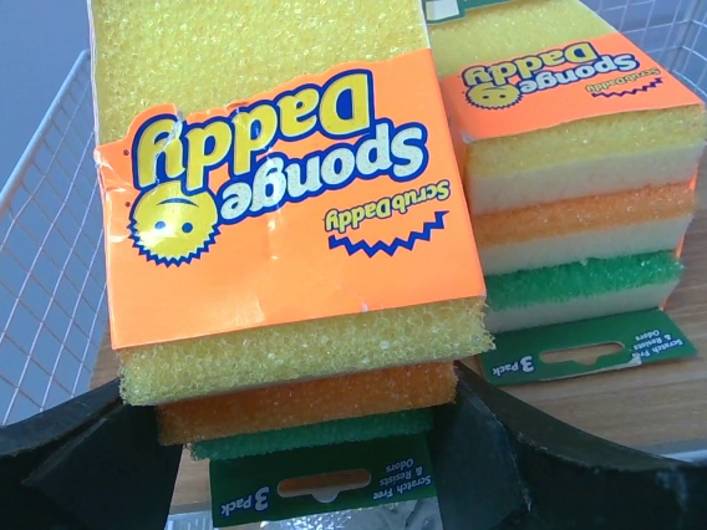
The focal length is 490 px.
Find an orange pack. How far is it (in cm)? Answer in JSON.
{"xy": [306, 199], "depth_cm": 9.6}
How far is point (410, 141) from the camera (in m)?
0.096
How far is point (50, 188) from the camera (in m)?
0.183
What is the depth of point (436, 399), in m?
0.105
